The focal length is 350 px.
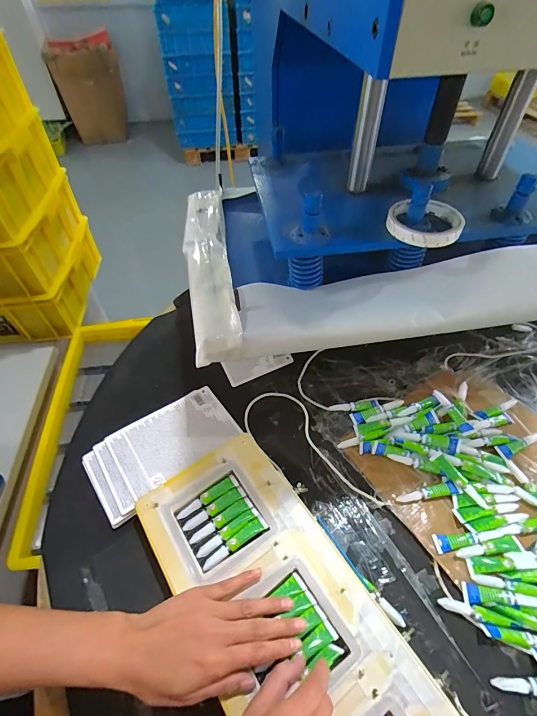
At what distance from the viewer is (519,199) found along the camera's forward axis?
44.8cm

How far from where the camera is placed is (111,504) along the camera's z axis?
1.506ft

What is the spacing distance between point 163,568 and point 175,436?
0.553 feet

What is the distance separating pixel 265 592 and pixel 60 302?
31.78 inches

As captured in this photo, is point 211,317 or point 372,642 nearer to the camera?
point 372,642

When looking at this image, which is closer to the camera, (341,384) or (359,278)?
(359,278)

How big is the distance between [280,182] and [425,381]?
0.390m

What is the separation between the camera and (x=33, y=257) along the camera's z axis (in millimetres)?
761

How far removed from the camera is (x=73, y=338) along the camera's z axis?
920 millimetres

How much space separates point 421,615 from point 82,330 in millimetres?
919

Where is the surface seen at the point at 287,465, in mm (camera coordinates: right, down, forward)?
(28, 153, 501)

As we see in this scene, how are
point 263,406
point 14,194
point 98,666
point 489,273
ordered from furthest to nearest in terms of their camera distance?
point 14,194
point 263,406
point 489,273
point 98,666

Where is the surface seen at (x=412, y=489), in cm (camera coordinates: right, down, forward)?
(18.8, 17.1, 45.9)

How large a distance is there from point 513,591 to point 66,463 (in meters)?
0.578

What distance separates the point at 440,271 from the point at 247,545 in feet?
1.361

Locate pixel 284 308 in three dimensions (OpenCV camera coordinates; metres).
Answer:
(0.021, -0.063, 0.452)

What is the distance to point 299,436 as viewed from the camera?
1.707ft

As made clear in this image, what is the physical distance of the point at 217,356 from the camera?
1.493 ft

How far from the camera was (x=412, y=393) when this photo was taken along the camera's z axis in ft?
1.827

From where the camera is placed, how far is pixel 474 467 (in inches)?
18.12

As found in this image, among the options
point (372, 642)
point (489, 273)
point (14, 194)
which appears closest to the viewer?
point (372, 642)

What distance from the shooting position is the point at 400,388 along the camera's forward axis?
1.869 ft

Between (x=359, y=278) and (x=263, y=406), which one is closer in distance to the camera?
(x=359, y=278)
